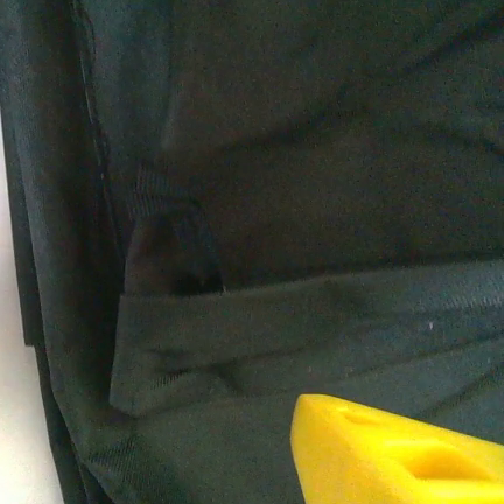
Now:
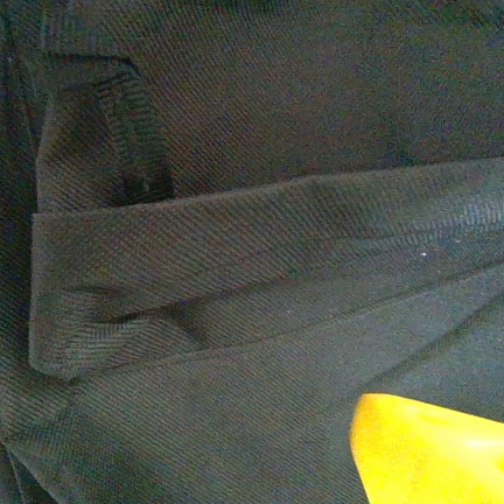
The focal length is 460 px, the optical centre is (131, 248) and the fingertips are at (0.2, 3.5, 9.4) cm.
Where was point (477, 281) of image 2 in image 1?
[481, 350]
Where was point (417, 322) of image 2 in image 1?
[428, 382]
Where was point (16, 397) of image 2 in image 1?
[96, 429]
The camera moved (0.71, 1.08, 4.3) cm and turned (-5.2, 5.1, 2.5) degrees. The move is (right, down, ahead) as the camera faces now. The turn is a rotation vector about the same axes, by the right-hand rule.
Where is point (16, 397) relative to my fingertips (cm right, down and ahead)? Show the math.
Same point in image 1: (96, 429)
Lens distortion: small
Corrected for the turn = (96, 429) rotated by (5.2, -5.1, -2.5) degrees = (63, 386)
Shift in x = 63 - 16 = 47 px
Pixels from centre = 63 - 131 = -68 px
Depth = (focal length * move right - pixels from centre * move ahead) / shift = (460 * 0.71 - (-68) * 4.3) / 47 = (326.6 - (-292.4)) / 47 = 619 / 47 = 13.2 cm
Right of the camera = (x - centre x) * depth / focal length = (16 - 131) * 13.2 / 460 = -3.3 cm
Down from the camera = (y - centre y) * depth / focal length = (397 - 248) * 13.2 / 460 = 4.3 cm
Offset = (right, down, depth) - fingertips = (-3.3, 4.3, 13.2) - (0.2, 3.5, 9.4) = (-3.5, 0.8, 3.8) cm
Between the fingers? no
